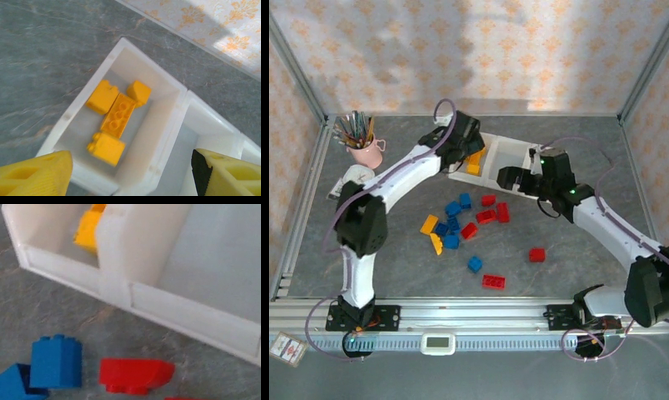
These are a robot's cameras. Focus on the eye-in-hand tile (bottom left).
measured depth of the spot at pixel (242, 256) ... 255 mm.
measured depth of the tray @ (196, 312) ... 216 mm.
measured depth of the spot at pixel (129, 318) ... 287 mm.
